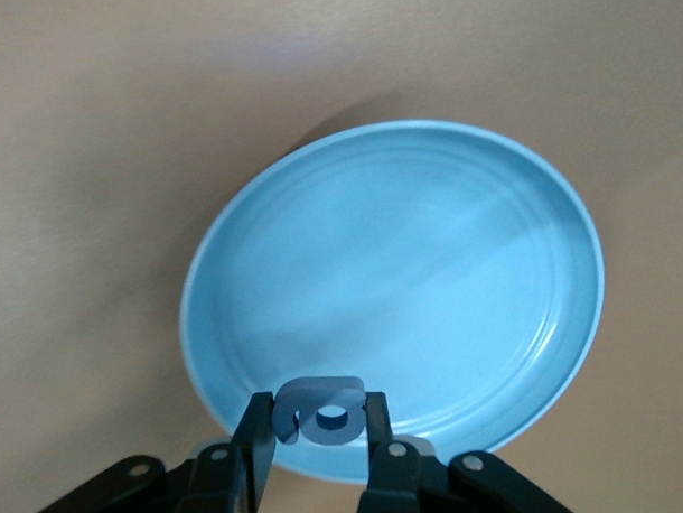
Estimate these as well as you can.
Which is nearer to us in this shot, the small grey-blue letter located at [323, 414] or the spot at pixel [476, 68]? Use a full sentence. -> Of the small grey-blue letter located at [323, 414] and the spot at pixel [476, 68], the shallower in depth is the small grey-blue letter located at [323, 414].
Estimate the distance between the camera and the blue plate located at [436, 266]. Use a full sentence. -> From the viewpoint of this photo, the blue plate located at [436, 266] is 21.2 centimeters away.
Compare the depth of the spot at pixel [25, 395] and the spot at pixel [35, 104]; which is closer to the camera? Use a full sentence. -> Checking the spot at pixel [25, 395] against the spot at pixel [35, 104], the one with less depth is the spot at pixel [35, 104].
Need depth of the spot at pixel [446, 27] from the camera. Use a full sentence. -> Seen from the camera, the spot at pixel [446, 27] lies at a depth of 17.3 centimeters.
